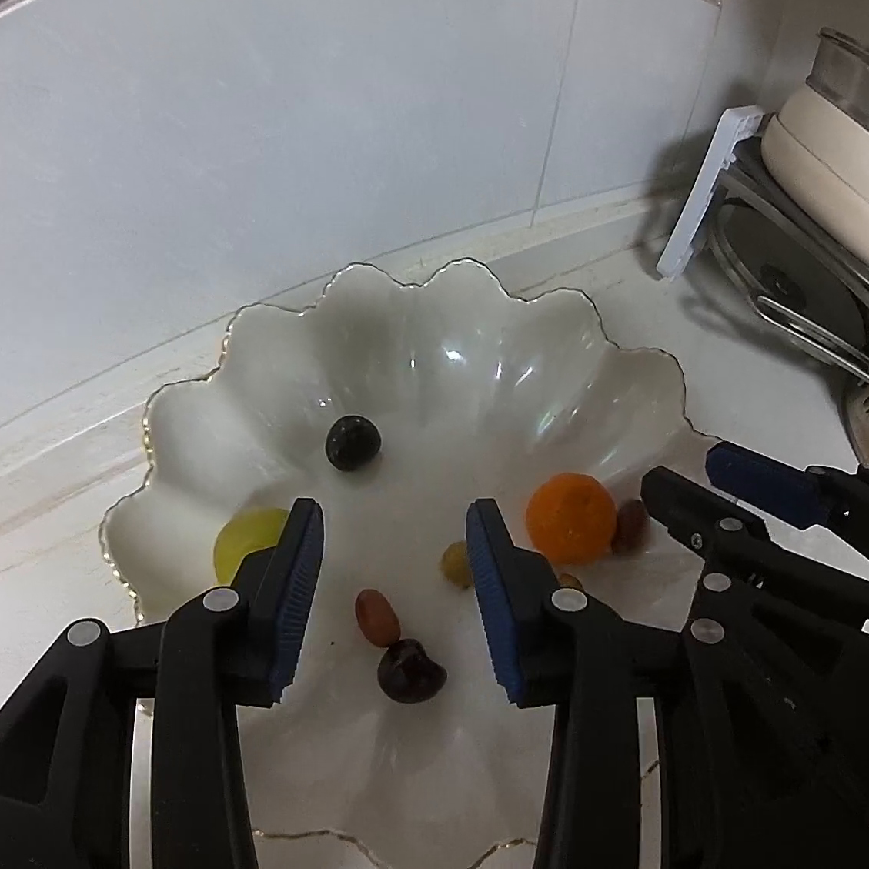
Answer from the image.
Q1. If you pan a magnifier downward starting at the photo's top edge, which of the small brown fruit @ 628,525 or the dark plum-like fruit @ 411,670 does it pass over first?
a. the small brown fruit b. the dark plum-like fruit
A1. a.

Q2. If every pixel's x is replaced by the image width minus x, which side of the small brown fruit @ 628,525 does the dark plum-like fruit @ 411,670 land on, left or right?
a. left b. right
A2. b.

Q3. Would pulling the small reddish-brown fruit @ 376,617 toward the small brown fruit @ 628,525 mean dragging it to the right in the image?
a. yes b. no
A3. a.

